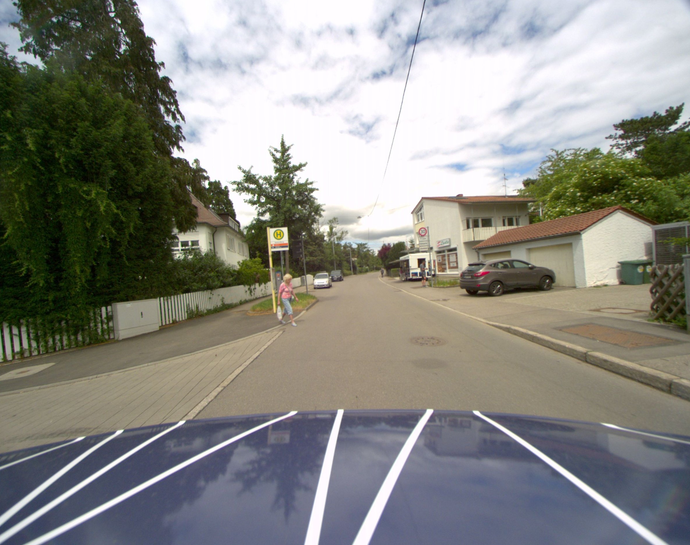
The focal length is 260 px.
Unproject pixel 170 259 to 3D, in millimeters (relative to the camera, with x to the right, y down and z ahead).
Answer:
(-6420, -476, 9617)

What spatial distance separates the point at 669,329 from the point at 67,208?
13.3 metres

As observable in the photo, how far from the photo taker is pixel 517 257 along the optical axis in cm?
1502

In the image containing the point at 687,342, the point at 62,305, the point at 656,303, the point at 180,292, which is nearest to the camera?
the point at 687,342

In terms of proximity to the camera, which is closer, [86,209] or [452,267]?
[86,209]

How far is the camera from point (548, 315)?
762 centimetres

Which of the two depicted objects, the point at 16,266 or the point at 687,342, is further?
the point at 16,266

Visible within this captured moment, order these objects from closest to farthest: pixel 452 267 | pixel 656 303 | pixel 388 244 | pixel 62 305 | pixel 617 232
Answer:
pixel 656 303
pixel 62 305
pixel 617 232
pixel 452 267
pixel 388 244

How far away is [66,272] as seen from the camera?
6.97 meters

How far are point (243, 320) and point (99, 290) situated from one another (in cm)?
438

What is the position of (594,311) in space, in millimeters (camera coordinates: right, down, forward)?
(7039, 1114, 7525)

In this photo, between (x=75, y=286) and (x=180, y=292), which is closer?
(x=75, y=286)

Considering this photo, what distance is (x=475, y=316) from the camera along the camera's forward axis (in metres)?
8.94

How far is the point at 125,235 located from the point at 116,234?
1.77 feet

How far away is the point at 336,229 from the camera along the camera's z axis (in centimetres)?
6392

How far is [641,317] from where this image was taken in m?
6.46

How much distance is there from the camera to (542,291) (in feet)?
40.6

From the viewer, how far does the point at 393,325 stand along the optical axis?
825cm

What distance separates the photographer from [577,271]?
1202 centimetres

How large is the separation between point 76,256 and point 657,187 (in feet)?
78.4

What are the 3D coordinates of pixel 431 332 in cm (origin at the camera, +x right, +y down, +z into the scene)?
(236, 163, 721)

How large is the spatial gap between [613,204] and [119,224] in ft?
74.3

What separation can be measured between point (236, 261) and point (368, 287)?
14.5 m
